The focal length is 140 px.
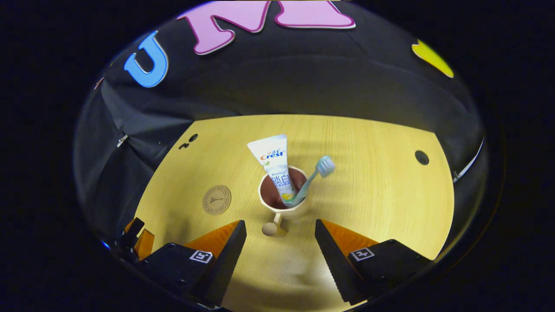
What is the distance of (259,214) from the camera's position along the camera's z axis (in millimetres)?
272

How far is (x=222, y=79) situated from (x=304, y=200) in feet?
1.36

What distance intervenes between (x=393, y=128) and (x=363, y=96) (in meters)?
0.17

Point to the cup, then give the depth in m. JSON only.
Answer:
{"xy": [268, 192], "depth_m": 0.224}

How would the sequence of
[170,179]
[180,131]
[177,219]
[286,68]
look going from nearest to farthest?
[286,68], [177,219], [170,179], [180,131]

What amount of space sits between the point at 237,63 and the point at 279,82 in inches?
5.08

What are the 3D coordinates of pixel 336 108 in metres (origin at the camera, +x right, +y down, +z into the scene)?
(0.175, -0.172, 0.365)

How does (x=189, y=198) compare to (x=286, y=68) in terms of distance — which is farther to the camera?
(x=189, y=198)

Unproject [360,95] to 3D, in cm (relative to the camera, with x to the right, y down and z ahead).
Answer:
(21.6, -19.2, 28.4)

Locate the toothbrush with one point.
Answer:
[313, 178]

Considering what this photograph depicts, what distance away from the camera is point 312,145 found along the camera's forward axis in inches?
14.28

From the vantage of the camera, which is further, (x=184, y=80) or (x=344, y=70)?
(x=184, y=80)

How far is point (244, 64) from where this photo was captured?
0.27 metres

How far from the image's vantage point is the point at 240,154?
40.9cm

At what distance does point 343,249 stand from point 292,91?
395 mm

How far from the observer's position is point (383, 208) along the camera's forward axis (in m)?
0.21

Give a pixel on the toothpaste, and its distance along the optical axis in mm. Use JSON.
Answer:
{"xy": [275, 167], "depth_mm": 185}

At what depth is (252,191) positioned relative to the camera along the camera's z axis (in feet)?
1.03

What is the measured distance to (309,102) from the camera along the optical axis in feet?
1.22

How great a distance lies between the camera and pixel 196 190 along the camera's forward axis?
0.35m
